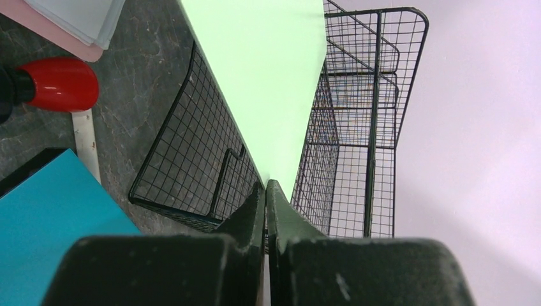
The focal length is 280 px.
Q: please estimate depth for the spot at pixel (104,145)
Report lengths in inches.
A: 8.9
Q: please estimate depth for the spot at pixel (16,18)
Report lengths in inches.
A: 5.7
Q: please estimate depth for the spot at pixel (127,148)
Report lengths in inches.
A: 9.8
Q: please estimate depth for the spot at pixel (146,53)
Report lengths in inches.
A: 10.3
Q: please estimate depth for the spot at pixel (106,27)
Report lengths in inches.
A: 7.2
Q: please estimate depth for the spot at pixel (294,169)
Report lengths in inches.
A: 7.7
